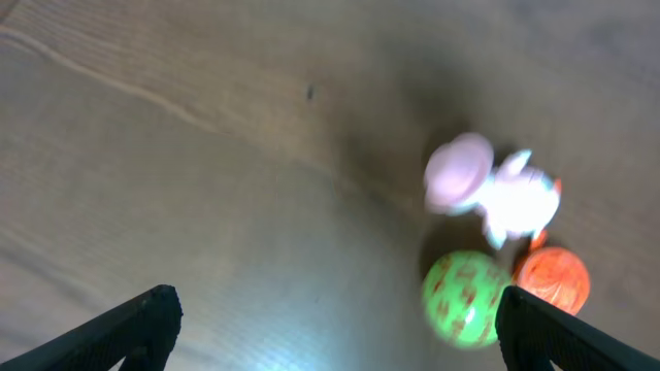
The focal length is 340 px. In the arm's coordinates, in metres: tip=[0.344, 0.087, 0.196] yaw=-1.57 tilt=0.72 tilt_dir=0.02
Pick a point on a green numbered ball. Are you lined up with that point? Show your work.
Green numbered ball: at (466, 281)
Where the gripper would land if it went straight down: (333, 284)
Error right in the picture ≈ 0.093 m
Error up in the picture ≈ 0.004 m
Picture right, in the arm's axes = (cos(yaw), sin(yaw)) = (cos(-1.57), sin(-1.57)) = (0.001, -1.000)
Picture up, in the arm's axes = (-sin(yaw), cos(yaw)) = (1.000, 0.001)
Move = error right · picture right + error up · picture up = 0.093 · (0.001, -1.000) + 0.004 · (1.000, 0.001) = (0.004, -0.093) m
Target = tip + move = (0.344, 0.087) + (0.004, -0.093) = (0.348, -0.006) m
Length of the move = √(0.004² + (-0.093)²) = 0.093 m
Lined up (within 0.02 m)? 0.093 ≥ 0.02, so no
